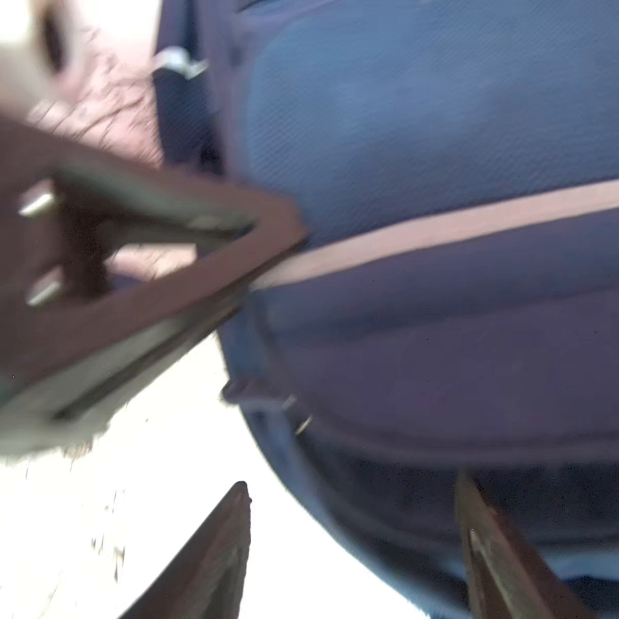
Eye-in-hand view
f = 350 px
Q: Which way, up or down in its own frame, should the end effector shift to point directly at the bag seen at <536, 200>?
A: up
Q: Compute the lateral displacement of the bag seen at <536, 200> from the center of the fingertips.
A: 5.7 cm to the right
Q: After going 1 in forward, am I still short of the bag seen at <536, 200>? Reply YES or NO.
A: YES
